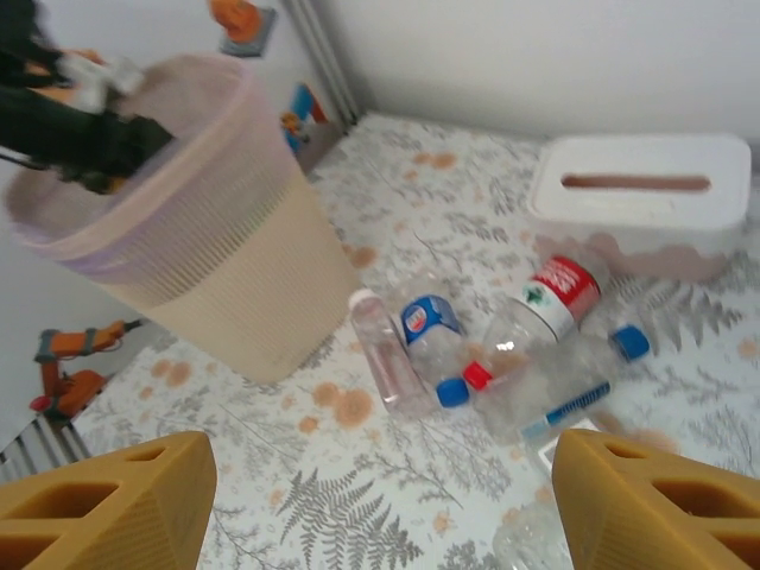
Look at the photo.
**Question:** If the blue-capped bottle located at [436, 344] were reflected across the gripper in the camera view, which side of the gripper would it end up on, right or left?
**Answer:** Left

**Question:** To open up the sideways distance to the blue cap located at [453, 391], should the arm shift left or right as seen by the wrist camera?
**Answer:** Left

